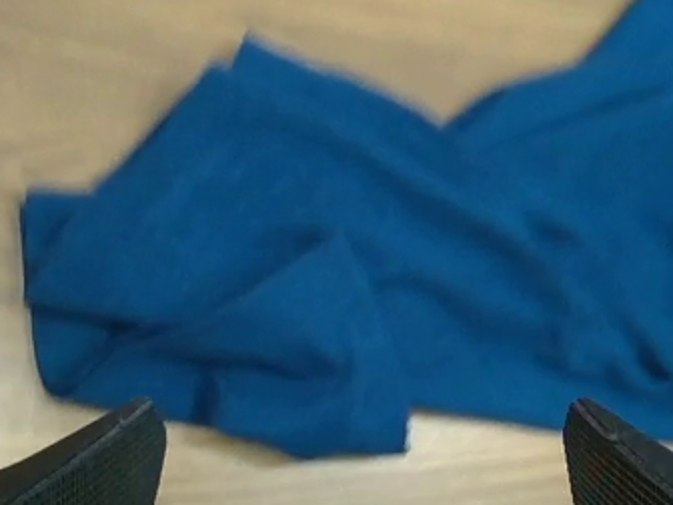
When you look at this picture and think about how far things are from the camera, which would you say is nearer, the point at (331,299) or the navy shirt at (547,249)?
point at (331,299)
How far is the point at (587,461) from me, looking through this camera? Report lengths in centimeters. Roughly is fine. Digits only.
13
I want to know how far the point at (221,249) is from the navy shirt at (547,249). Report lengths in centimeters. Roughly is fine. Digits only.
15
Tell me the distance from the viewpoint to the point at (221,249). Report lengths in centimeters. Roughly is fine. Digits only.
29
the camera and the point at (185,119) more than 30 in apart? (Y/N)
N.
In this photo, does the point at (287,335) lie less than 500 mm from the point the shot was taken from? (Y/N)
Y.
